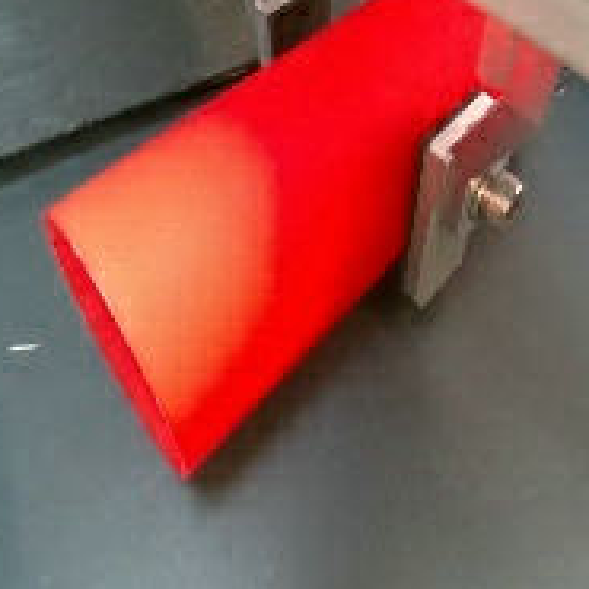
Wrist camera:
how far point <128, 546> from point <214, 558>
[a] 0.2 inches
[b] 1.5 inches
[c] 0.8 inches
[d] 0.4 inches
c
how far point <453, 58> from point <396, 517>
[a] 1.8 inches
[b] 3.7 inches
b
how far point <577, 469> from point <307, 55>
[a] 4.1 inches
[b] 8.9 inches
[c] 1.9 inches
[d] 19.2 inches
a
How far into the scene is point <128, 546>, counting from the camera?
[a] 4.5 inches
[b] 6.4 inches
a
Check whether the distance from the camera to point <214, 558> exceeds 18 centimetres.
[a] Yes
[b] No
b
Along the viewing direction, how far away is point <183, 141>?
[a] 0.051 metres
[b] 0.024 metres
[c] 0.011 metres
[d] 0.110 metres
d
